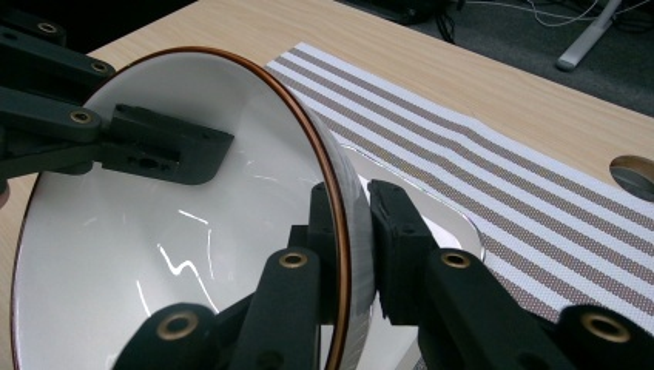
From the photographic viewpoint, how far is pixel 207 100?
0.392 feet

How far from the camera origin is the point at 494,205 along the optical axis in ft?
0.858

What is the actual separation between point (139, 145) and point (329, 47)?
0.341 m

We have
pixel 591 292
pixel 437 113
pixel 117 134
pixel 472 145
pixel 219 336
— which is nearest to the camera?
pixel 219 336

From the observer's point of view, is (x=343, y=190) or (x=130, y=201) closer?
(x=343, y=190)

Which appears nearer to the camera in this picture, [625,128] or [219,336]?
[219,336]

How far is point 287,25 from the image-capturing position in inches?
16.92

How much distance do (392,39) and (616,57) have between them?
158.2 centimetres

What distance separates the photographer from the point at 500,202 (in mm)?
263

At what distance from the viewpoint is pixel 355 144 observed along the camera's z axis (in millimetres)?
304

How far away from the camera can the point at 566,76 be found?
1360 millimetres

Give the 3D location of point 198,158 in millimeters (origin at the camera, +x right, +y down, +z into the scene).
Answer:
(-44, -9, 116)

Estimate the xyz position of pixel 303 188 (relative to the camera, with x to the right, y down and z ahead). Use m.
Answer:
(-0.009, 0.002, 0.132)

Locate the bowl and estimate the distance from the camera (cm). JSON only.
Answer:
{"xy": [178, 253], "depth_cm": 16.0}

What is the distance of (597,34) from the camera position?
1.454 metres

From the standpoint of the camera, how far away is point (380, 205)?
0.090 metres

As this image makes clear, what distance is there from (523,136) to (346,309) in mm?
305

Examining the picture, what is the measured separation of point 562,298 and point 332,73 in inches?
11.33
